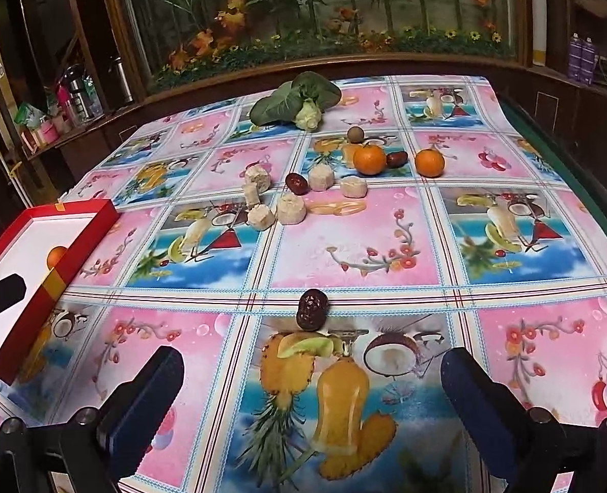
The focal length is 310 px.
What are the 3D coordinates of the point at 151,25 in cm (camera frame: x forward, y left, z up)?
(111.4, 74.4, 108.3)

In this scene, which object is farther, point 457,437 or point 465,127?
point 465,127

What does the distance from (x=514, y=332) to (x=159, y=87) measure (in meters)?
1.651

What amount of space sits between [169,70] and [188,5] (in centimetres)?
34.2

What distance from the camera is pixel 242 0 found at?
0.995 meters

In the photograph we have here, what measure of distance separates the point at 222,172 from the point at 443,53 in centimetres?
116.7

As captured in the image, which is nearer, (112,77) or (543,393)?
(543,393)

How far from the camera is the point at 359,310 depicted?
0.201 m

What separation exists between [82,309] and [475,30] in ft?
5.032

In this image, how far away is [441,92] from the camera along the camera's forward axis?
0.458 meters

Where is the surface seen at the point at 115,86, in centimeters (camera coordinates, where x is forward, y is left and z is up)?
(131.4, 102.0, 87.3)

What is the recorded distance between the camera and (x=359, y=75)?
111.0 cm

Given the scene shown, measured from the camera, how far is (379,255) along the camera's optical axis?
0.235 metres

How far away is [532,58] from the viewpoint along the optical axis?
35.06 inches

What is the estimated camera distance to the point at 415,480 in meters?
0.113

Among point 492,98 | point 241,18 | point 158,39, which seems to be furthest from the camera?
point 158,39

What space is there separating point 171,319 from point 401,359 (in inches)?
6.58

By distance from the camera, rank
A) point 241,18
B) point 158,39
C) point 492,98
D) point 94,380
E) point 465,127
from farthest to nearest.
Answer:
1. point 158,39
2. point 241,18
3. point 492,98
4. point 465,127
5. point 94,380

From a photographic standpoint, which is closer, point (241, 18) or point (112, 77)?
point (241, 18)

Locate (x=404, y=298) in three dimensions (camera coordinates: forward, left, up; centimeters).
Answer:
(20.2, -6.8, -3.5)

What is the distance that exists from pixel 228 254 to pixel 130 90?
1.548 m

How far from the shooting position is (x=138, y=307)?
23.6cm

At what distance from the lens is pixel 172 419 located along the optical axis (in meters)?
0.159
